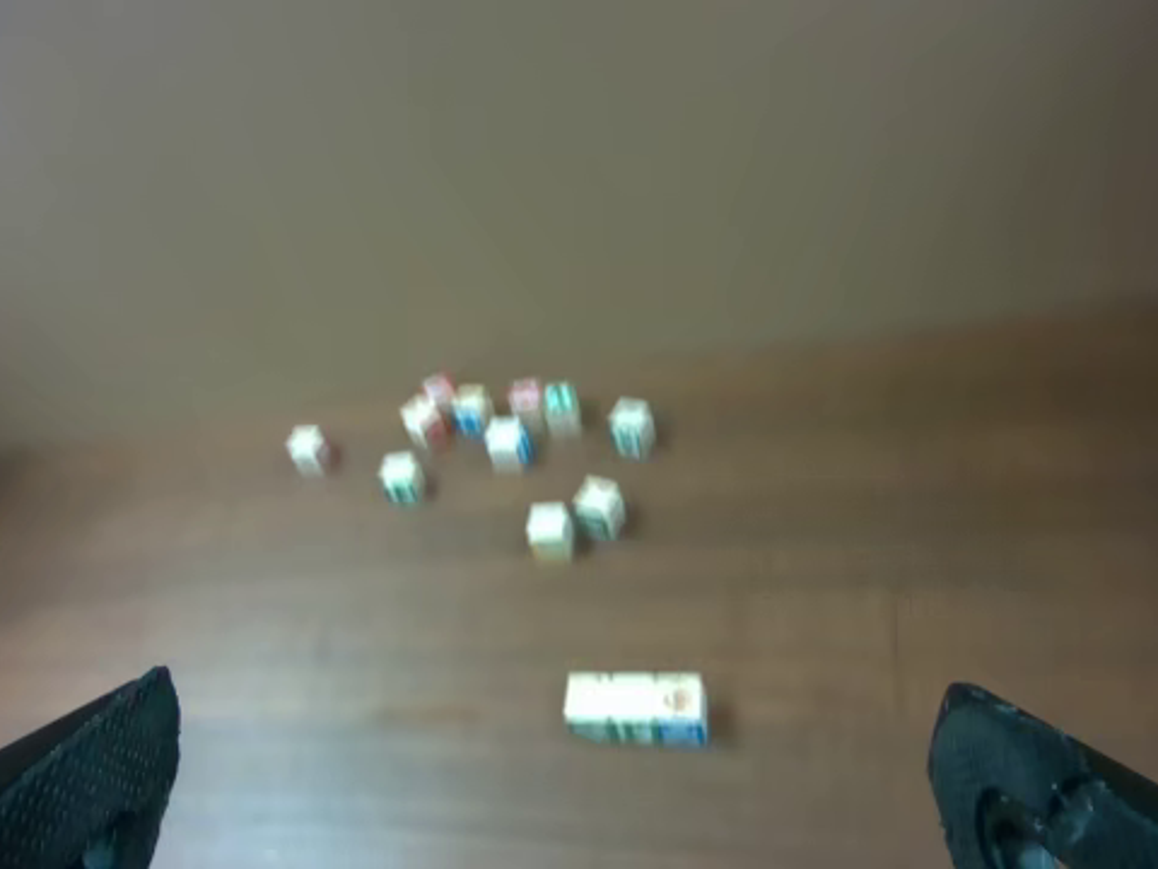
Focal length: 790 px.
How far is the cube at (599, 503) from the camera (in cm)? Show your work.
True span ~ 5.0 cm
Opposite edges: (599, 479), (599, 539)
Apparent span = 539 - 479 = 60 px
Depth = focal length * true span / apparent span = 790 * 5.0 / 60 = 65.8 cm
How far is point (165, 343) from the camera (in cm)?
87.8
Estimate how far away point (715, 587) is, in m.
0.594
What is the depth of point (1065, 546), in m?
0.541
